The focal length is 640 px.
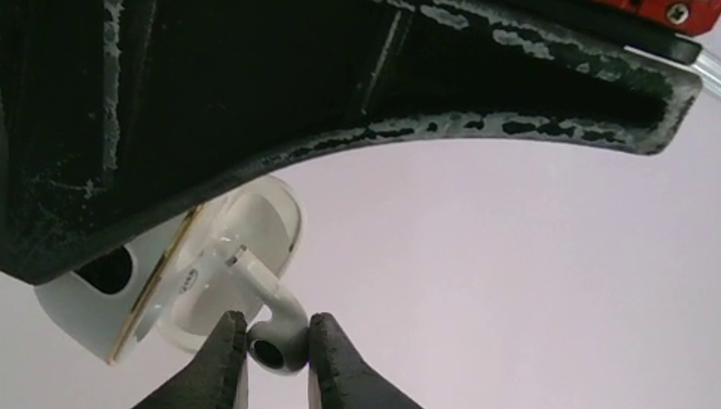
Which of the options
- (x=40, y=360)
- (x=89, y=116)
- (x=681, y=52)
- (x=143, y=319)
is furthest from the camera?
(x=40, y=360)

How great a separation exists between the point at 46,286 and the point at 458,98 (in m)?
0.096

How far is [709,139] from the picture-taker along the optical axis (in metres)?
0.901

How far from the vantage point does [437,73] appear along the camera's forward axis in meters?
0.088

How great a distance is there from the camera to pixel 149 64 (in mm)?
100

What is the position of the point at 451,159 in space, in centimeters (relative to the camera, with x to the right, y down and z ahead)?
(11.0, -5.5, 82.7)

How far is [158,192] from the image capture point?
10.9 cm

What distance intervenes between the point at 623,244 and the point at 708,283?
0.121 m

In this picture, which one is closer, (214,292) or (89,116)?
(89,116)

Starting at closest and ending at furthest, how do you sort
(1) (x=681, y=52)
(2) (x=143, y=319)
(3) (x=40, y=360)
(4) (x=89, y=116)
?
(1) (x=681, y=52) < (4) (x=89, y=116) < (2) (x=143, y=319) < (3) (x=40, y=360)

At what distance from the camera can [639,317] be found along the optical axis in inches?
33.08

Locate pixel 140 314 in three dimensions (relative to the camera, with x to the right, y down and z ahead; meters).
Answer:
(-0.046, 0.023, 0.127)

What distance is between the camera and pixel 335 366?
0.333 ft

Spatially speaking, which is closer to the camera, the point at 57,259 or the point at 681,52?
the point at 681,52

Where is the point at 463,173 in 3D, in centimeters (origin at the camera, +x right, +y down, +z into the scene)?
(12.5, -3.8, 82.7)

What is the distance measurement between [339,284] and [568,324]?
0.951 feet

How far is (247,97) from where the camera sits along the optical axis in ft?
0.323

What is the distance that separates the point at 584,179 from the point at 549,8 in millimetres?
817

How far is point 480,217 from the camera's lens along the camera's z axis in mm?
822

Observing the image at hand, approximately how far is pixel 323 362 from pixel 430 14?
5.7 centimetres

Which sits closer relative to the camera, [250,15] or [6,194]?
[250,15]

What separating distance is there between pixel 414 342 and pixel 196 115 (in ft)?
2.321

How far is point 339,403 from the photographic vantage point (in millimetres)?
87
